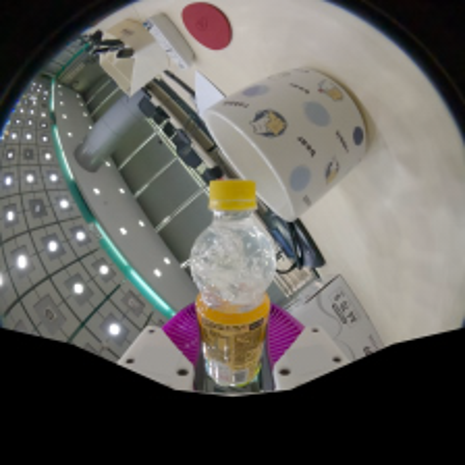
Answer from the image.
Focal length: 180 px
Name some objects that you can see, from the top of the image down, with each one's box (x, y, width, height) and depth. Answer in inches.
1. white patterned bucket: [203, 69, 162, 153], 2.7 in
2. white cardboard box: [286, 276, 98, 85], 13.4 in

